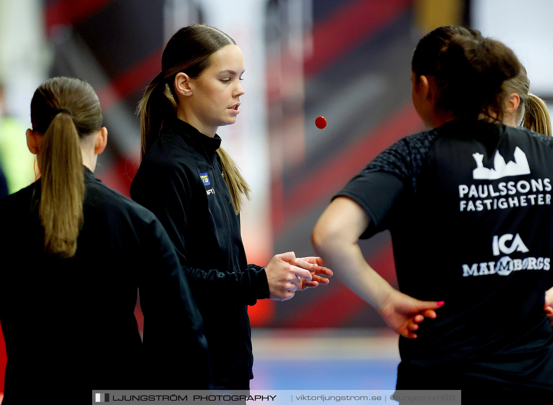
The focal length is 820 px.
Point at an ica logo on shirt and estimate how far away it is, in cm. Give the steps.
Position in the image: (505, 260)
Endpoints: (461, 266), (550, 257)
Apparent span = √((550 - 461)² + (266 - 257)²) = 89 px
True span ≈ 15.9 cm
Distance = focal length · true span / apparent span = 820 · 15.9 / 89 = 146.5 cm
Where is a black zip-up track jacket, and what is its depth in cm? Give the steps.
Position in the image: (203, 239)
Endpoints: (168, 120), (245, 379)
Apparent span = √((245 - 168)² + (379 - 120)²) = 270 px
True span ≈ 58.2 cm
Distance = focal length · true span / apparent span = 820 · 58.2 / 270 = 176.8 cm
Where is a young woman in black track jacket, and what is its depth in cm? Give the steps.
Position in the image: (208, 194)
Endpoints: (177, 33), (246, 388)
Apparent span = √((246 - 177)² + (388 - 33)²) = 362 px
True span ≈ 79.1 cm
Distance = focal length · true span / apparent span = 820 · 79.1 / 362 = 179.2 cm
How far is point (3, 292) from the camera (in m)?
1.575
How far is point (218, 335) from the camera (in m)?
1.782
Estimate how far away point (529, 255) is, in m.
1.491
